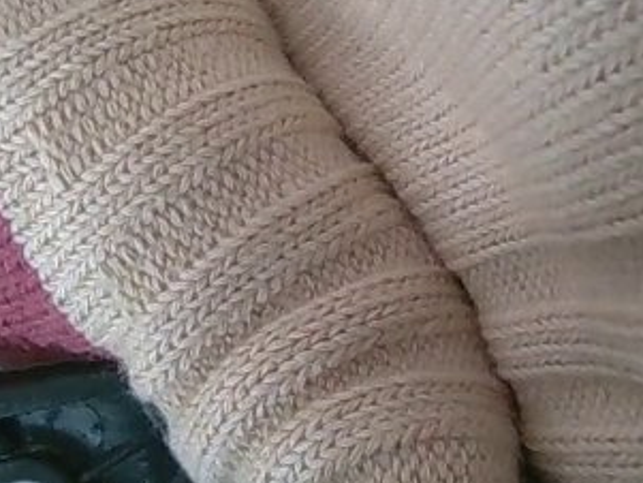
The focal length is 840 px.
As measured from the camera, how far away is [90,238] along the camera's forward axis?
73 mm

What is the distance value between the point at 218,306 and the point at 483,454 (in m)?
0.026

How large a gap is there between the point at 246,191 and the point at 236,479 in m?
0.026

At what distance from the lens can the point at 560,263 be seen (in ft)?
0.234

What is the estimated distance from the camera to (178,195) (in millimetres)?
73

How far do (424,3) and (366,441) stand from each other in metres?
0.038

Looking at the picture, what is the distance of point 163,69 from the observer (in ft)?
0.247

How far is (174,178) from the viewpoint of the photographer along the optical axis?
73mm

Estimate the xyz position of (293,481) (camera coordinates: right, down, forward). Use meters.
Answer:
(-0.002, 0.020, 0.072)

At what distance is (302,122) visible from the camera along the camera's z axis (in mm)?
80

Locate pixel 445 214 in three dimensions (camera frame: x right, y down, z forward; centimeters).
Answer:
(1.2, -0.3, 7.9)

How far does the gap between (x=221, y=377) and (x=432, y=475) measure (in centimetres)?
2.0

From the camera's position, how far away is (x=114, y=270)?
7.4cm

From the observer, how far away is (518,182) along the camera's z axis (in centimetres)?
7.1

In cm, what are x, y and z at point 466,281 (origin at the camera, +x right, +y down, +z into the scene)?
(1.4, 0.4, 8.0)

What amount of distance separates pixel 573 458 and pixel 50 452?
0.055 metres

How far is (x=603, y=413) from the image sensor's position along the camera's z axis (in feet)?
0.239
